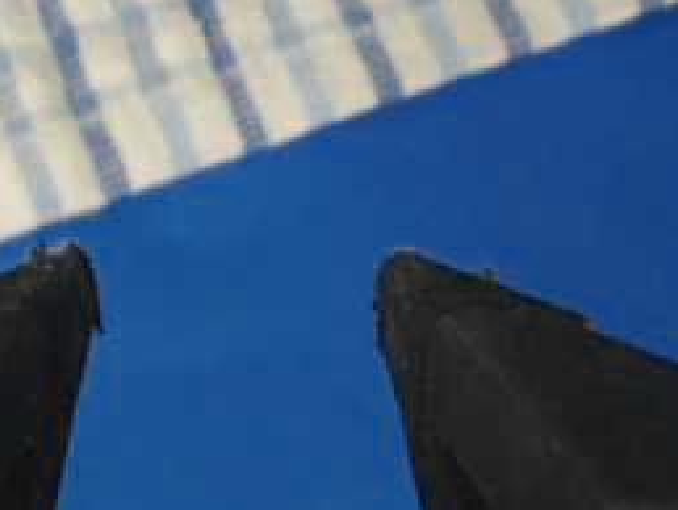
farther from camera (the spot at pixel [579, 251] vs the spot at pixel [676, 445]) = spot at pixel [579, 251]
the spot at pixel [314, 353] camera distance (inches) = 11.9
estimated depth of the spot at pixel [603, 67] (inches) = 12.7
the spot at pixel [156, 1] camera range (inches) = 12.2
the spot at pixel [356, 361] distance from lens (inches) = 11.9
